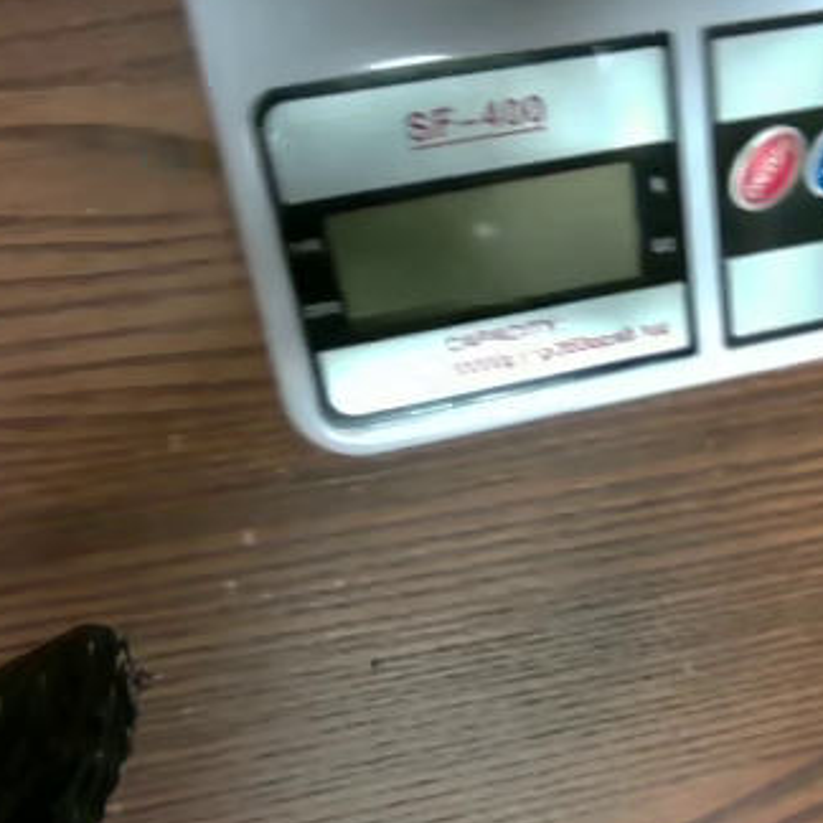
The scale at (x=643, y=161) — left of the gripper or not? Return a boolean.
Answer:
false
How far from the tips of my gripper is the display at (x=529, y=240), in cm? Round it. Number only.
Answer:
7
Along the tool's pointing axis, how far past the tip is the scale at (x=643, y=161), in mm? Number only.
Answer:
73
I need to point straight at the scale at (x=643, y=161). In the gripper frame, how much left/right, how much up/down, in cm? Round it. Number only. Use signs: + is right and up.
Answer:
(2, 4)
